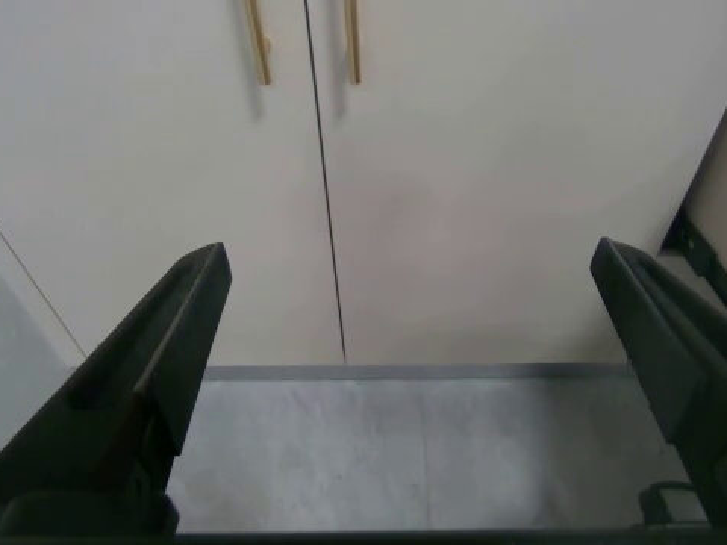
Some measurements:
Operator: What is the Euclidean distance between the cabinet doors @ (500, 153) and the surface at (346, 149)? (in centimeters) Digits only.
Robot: 15.8
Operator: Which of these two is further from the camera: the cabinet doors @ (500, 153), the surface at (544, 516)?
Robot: surface at (544, 516)
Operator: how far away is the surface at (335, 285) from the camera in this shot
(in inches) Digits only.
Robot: 24.8
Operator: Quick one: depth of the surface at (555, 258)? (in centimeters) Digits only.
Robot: 60.4
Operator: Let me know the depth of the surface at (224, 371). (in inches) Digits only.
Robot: 32.7
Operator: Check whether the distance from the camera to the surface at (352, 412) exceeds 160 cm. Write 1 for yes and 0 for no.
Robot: 0
